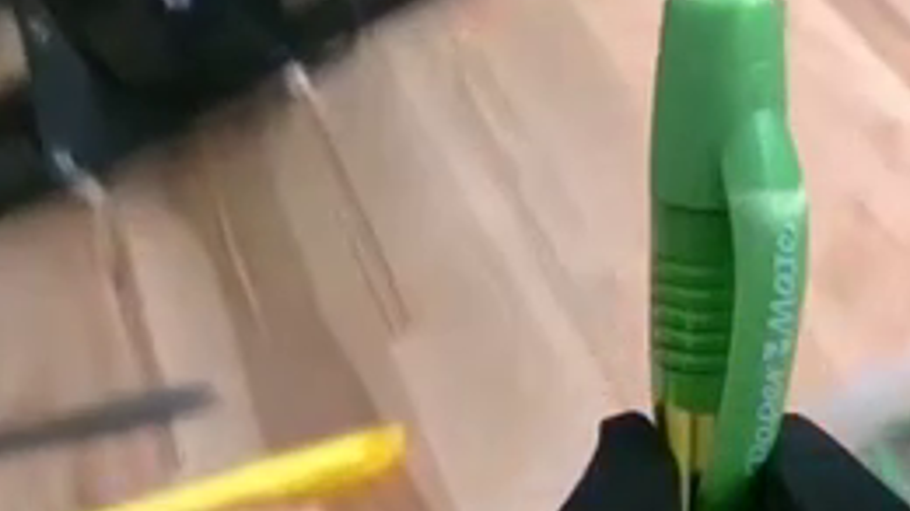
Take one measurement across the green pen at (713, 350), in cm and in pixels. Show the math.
Actual size ≈ 1.2 cm
Opposite edges: (652, 350), (792, 350)
Apparent size = 792 − 652 = 140 px
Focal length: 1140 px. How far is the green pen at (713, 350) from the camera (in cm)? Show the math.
Depth = focal length × actual size ÷ apparent size = 1140 × 1.2 ÷ 140 = 9.8 cm
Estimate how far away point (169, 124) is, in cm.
52.0
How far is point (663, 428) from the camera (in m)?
0.097
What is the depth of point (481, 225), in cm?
44.8
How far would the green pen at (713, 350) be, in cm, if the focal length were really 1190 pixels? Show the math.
Depth = focal length × actual size ÷ apparent size = 1190 × 1.2 ÷ 140 = 10.2 cm
